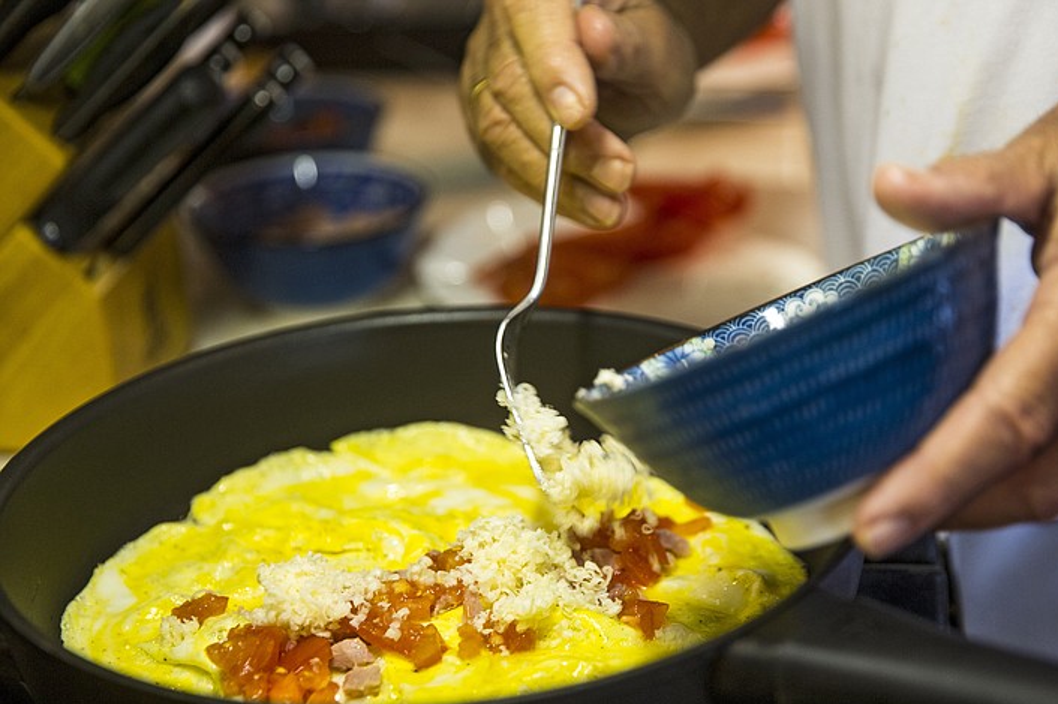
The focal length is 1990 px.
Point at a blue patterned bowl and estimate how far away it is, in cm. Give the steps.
Pixel: (812, 387)
Edges: (648, 465), (995, 291)
Span in the image = √((995 − 648)² + (465 − 291)²) = 388 px
Real span ≈ 10.3 cm
Distance = focal length × real span ÷ span in the image = 1990 × 10.3 ÷ 388 = 52.8 cm
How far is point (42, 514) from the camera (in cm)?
66.1
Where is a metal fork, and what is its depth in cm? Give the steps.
Pixel: (532, 297)
Edges: (538, 483), (556, 123)
Span in the image = √((556 − 538)² + (483 − 123)²) = 360 px
Real span ≈ 12.5 cm
Distance = focal length × real span ÷ span in the image = 1990 × 12.5 ÷ 360 = 69.1 cm
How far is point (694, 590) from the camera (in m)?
0.66
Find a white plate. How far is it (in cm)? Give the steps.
Pixel: (660, 288)
Edges: (417, 258), (824, 267)
Span in the image = √((824 − 417)² + (267 − 258)²) = 407 px
Real span ≈ 21.5 cm
Distance = focal length × real span ÷ span in the image = 1990 × 21.5 ÷ 407 = 105.1 cm
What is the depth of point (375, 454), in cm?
76.1
